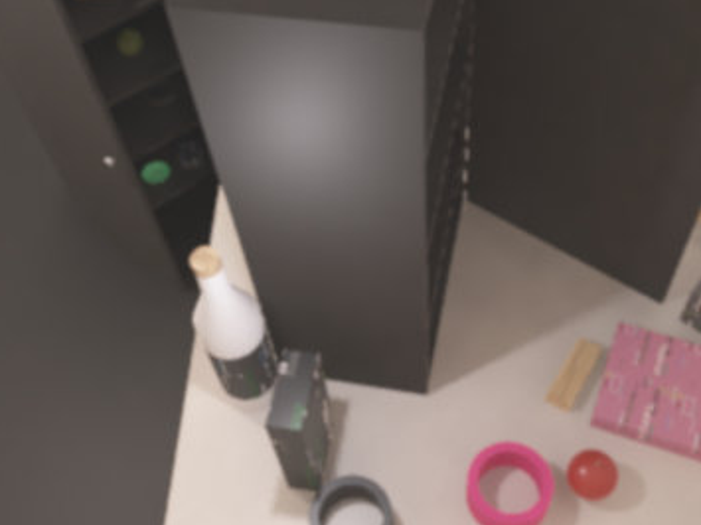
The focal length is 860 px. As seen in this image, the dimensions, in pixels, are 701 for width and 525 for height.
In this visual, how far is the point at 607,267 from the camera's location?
3.913 feet

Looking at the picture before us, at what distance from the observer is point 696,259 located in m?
1.21

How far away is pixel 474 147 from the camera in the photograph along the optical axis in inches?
47.17

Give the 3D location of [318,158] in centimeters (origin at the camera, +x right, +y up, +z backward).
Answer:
(-2.8, 9.4, -77.8)

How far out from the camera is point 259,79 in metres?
0.71

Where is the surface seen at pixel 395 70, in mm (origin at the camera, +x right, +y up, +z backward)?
(36, 151, -669)

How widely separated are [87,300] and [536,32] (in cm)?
175.7

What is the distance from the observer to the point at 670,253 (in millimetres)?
1087

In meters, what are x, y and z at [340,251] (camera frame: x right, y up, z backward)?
(-0.010, 0.011, -0.893)

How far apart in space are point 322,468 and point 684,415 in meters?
0.45

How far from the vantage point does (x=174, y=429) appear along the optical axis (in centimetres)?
216.5

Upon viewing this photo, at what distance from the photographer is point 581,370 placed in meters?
1.10

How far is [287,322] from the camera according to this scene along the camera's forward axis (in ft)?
3.42

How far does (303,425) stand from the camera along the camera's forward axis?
3.017ft
